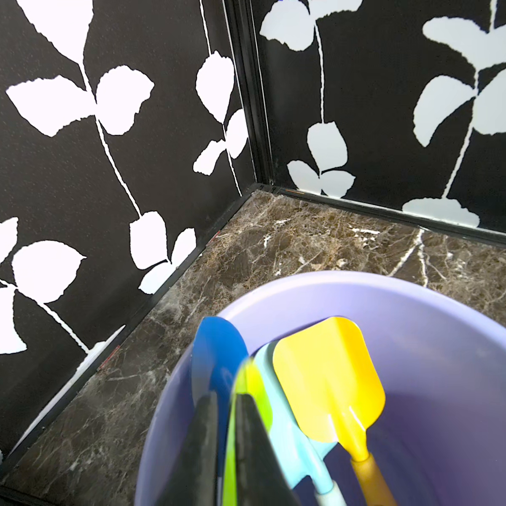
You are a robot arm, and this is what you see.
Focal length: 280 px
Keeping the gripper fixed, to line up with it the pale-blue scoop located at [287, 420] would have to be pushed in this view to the left.
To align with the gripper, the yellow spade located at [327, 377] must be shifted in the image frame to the left.
